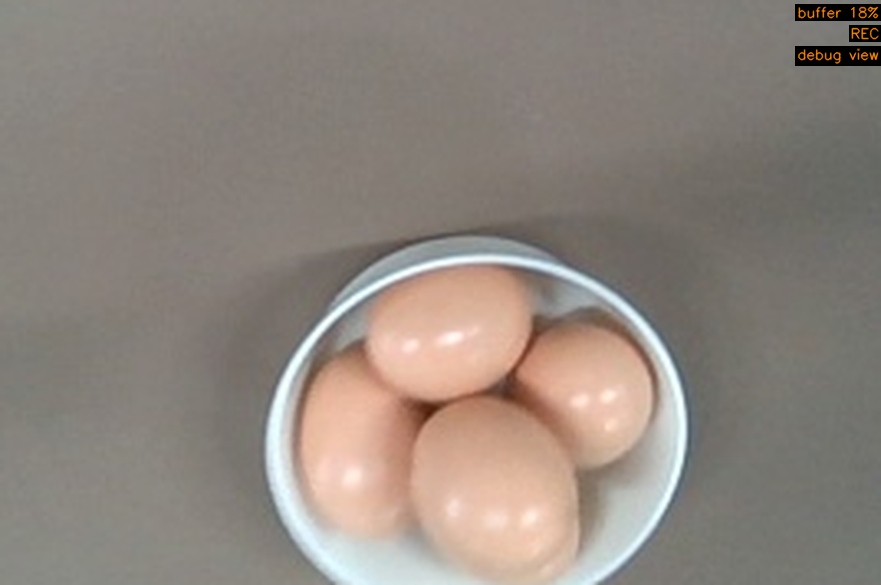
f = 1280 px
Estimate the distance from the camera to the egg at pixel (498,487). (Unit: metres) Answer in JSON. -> {"estimate_m": 0.328}
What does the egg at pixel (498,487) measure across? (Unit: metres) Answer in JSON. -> {"estimate_m": 0.044}
